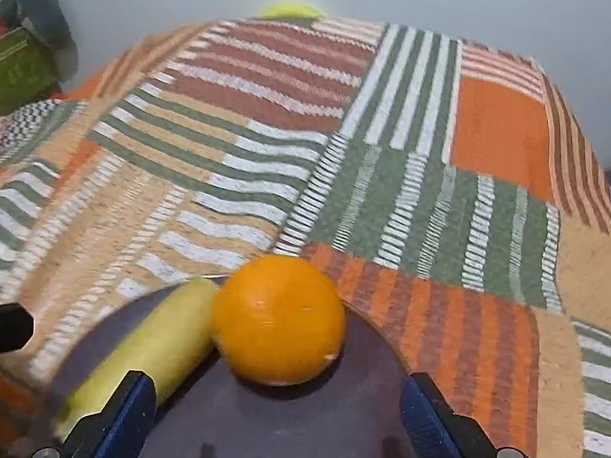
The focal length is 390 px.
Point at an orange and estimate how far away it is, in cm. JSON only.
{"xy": [281, 320], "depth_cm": 17.2}
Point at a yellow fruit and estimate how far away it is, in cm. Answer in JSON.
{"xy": [154, 349], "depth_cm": 18.1}
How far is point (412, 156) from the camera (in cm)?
31.6
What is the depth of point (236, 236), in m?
0.271
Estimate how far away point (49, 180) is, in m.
0.323
